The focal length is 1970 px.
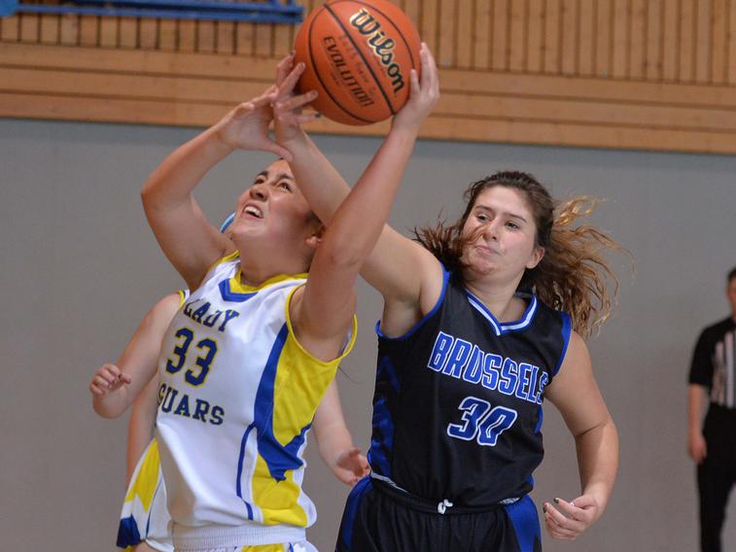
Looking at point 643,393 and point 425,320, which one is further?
point 643,393

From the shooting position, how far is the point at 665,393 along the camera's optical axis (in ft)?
45.3

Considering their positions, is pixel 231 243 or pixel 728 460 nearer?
pixel 231 243

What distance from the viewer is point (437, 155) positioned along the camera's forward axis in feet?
43.9

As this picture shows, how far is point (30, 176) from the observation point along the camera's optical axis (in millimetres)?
12692

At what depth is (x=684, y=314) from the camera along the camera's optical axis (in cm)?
1389

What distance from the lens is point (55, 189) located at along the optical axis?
1273 centimetres

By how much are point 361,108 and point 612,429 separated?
2.31 metres

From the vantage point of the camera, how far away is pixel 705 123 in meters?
14.0

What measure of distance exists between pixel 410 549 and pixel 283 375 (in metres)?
1.17

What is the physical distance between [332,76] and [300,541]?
1336 millimetres

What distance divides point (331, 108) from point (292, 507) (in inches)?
44.7

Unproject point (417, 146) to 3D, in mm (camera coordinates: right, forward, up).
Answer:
(336, 13352, 880)

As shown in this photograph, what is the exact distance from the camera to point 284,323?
5.09m

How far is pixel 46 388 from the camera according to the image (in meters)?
12.6

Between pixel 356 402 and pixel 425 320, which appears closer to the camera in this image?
pixel 425 320

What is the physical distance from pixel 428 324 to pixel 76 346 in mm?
7077

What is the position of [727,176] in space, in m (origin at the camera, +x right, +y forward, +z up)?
(2.58, 14.15, 0.72)

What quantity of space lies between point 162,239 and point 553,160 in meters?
8.35

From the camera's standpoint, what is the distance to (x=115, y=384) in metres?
5.58

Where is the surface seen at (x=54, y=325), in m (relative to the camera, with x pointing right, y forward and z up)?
(-2.00, 12.61, -0.31)
